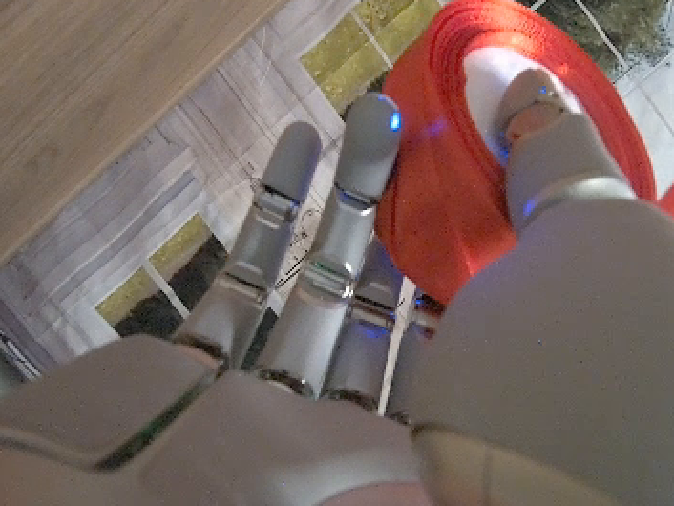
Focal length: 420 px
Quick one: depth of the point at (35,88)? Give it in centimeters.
About 38.1 cm.
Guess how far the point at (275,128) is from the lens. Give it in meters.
About 0.504 m.
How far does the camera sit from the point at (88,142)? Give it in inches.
About 18.6 in.
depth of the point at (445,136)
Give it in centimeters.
About 10.4 cm.
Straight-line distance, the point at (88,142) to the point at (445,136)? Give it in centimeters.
About 46.3 cm.
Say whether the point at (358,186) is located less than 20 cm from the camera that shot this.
Yes.
